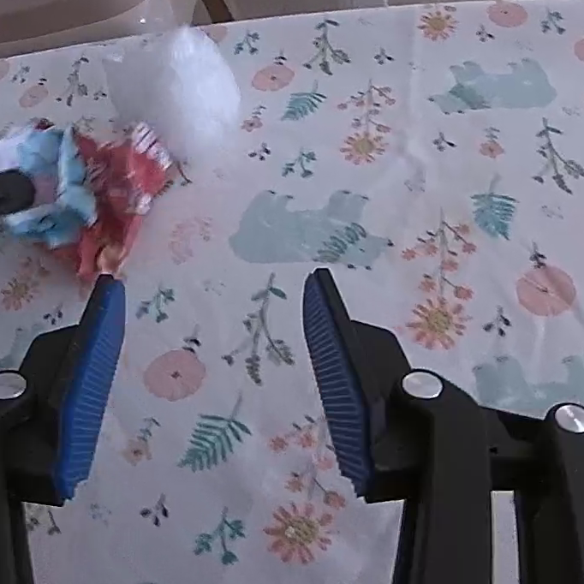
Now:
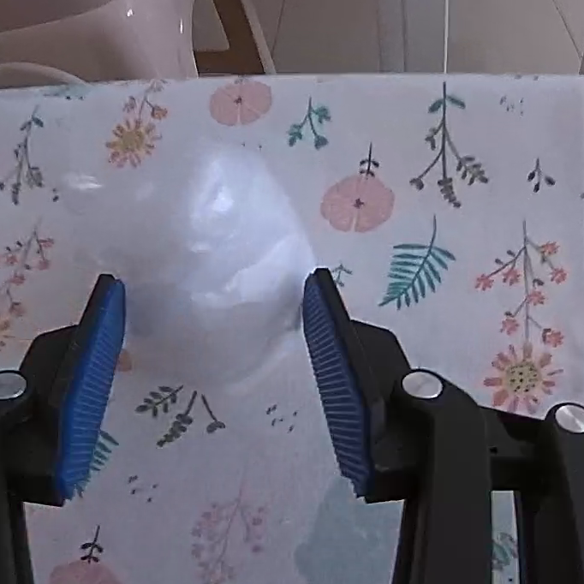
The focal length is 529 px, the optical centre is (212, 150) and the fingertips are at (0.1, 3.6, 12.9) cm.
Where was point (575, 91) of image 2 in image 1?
[412, 12]
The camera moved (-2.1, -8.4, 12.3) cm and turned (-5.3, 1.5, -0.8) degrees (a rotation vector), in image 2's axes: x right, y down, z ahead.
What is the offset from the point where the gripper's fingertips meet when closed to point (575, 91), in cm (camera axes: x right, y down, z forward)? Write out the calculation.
In image 1: (412, 12)
Lens distortion: too large to triangulate
Depth by eye ~ 15.7 cm
Right of the camera ~ 13.1 cm
Down from the camera ~ -2.1 cm
From the fingertips = (right, down, depth) - fingertips = (13.1, -2.1, 15.7) - (0.1, 3.6, 12.9) = (13.0, -5.7, 2.8) cm
Would the fingertips close on that exact spot? no
